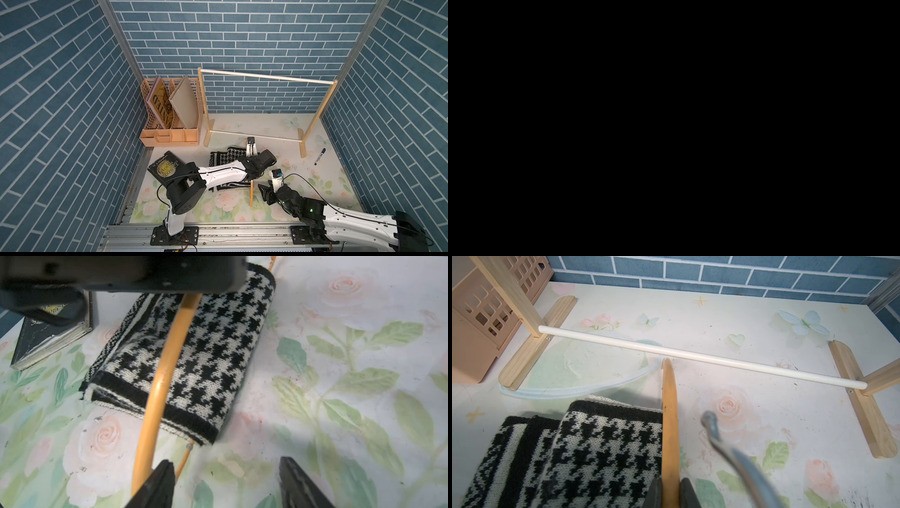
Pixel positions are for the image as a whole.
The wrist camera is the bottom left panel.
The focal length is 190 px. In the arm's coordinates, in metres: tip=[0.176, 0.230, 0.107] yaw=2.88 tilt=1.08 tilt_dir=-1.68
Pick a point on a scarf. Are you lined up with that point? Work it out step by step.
Scarf: pixel (212, 348)
Where the gripper would land if lowered vertically: (251, 480)
Error right in the picture: about -0.027 m
Error up in the picture: about 0.115 m
Picture right, in the arm's axes = (cos(yaw), sin(yaw)) = (cos(2.88), sin(2.88)) = (-0.966, 0.259)
Picture up, in the arm's axes = (-sin(yaw), cos(yaw)) = (-0.259, -0.966)
Move = error right * picture right + error up * picture up = -0.027 * (-0.966, 0.259) + 0.115 * (-0.259, -0.966) = (-0.004, -0.118) m
New position = tip + move = (0.176, 0.230) + (-0.004, -0.118) = (0.172, 0.112) m
Length of the move = sqrt((-0.004)^2 + (-0.118)^2) = 0.118 m
Lined up (within 0.02 m)? 0.118 >= 0.02, so no
